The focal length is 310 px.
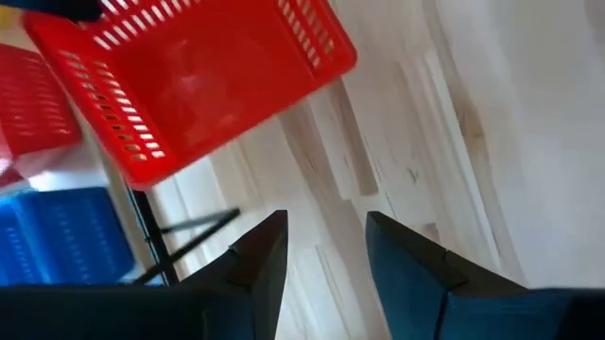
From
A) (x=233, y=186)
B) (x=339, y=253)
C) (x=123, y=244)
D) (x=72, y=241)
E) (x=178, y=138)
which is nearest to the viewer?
(x=178, y=138)

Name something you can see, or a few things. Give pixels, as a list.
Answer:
- hanging basket (190, 76)

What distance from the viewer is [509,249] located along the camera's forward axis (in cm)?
26.6

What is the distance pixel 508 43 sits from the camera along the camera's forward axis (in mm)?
232

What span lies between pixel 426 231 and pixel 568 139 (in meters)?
0.135

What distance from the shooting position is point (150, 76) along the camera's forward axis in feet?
0.651

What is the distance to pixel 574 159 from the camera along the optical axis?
9.00 inches

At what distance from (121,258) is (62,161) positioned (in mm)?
134

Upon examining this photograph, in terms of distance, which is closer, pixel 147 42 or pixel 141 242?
pixel 147 42

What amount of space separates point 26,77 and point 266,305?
333 millimetres

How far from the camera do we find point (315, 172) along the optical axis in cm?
34.8

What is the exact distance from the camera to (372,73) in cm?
29.0

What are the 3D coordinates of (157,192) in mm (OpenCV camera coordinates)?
(-248, 33, 514)

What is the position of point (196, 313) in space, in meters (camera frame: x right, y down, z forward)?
(-0.012, 0.016, 0.034)

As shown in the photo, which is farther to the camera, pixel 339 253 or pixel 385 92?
pixel 339 253

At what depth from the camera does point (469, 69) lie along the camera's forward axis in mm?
249

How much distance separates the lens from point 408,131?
0.286m

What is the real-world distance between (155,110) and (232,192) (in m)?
0.238
